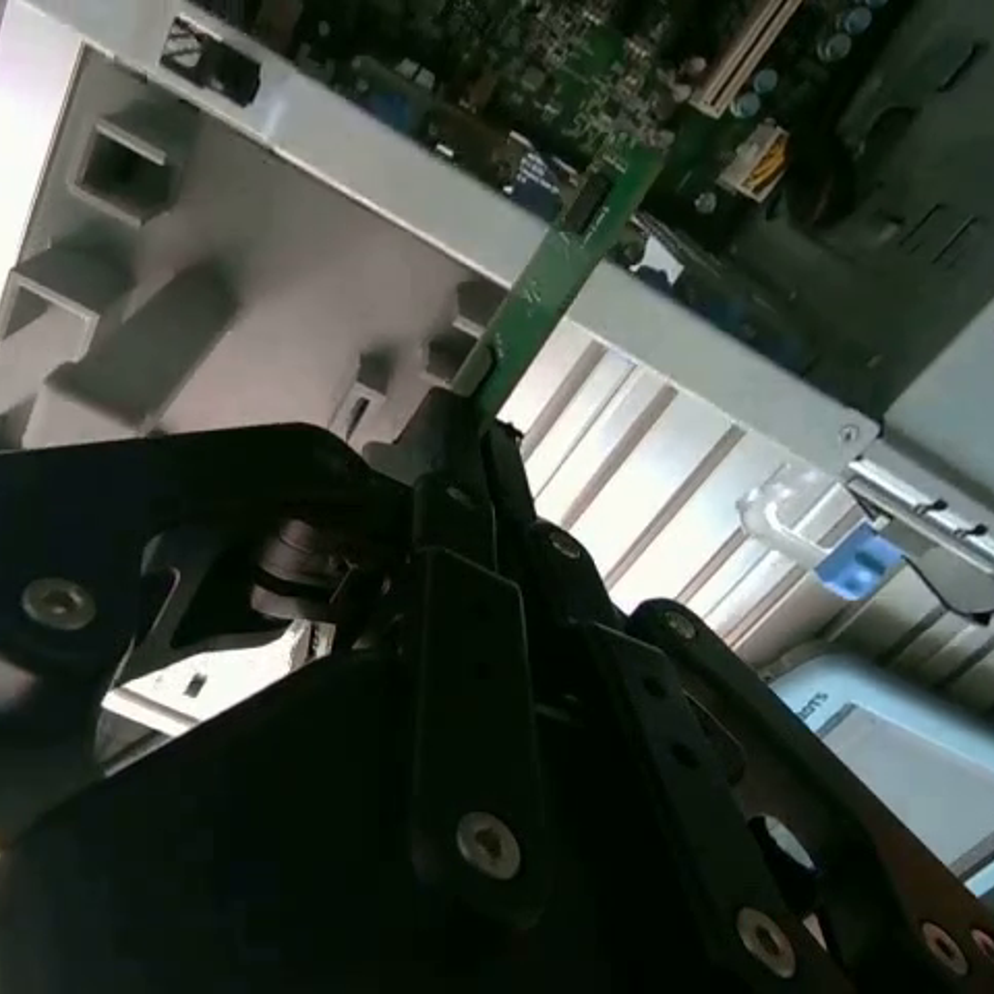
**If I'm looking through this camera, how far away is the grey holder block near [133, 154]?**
0.313 m

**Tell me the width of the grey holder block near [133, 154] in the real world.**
0.040 m

